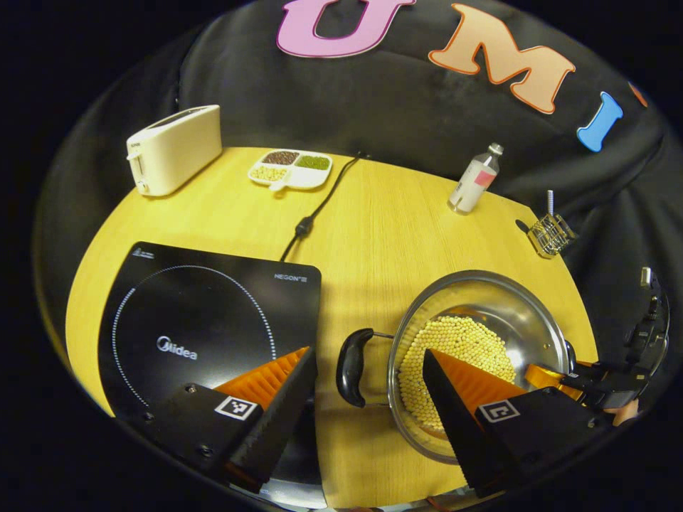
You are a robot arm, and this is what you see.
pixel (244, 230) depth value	327 millimetres
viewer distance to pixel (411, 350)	220 millimetres
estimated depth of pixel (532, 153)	380 millimetres
